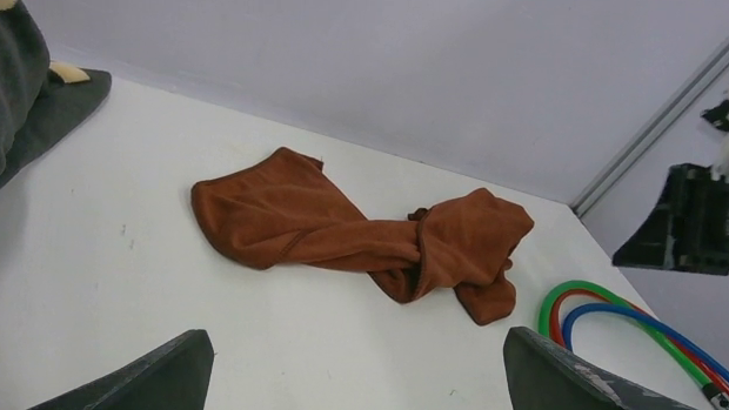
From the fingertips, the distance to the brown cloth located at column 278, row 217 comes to 0.341 m.
